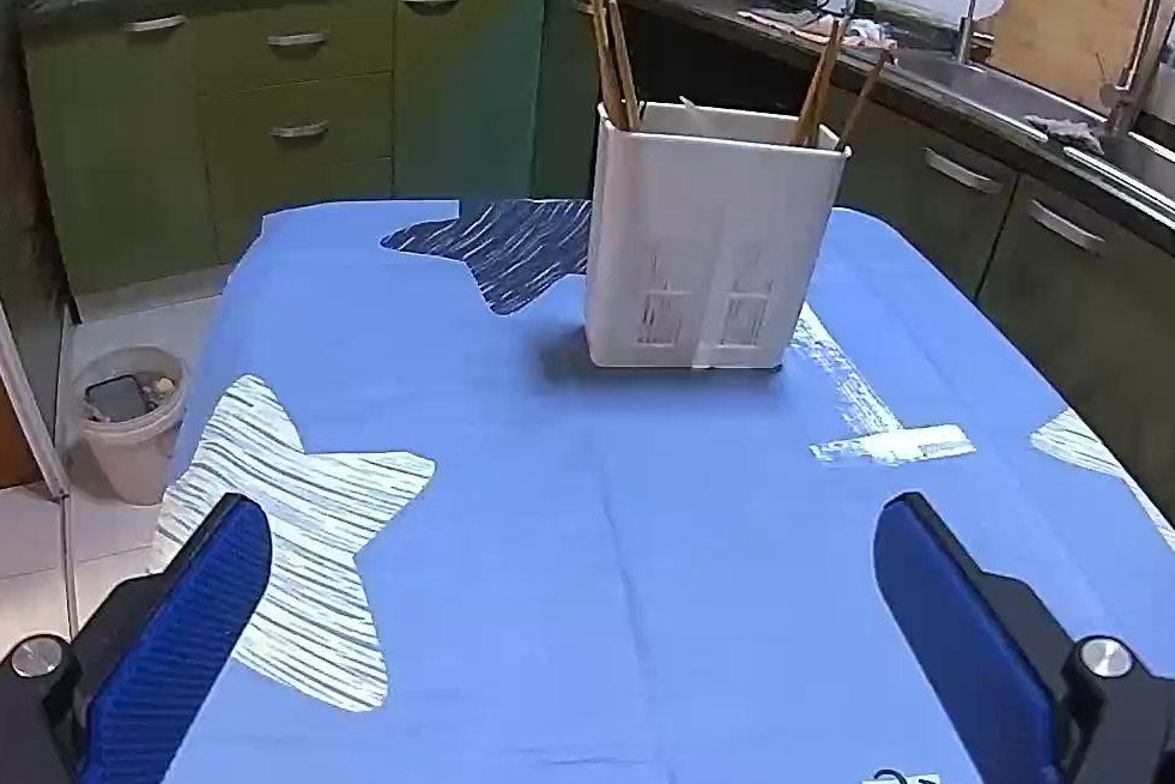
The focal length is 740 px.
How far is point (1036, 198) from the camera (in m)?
0.826
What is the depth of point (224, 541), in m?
0.095
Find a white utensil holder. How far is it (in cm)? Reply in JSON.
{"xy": [707, 209], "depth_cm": 41.5}
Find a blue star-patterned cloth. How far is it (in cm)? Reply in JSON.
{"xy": [514, 246], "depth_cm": 60.5}
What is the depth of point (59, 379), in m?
1.342
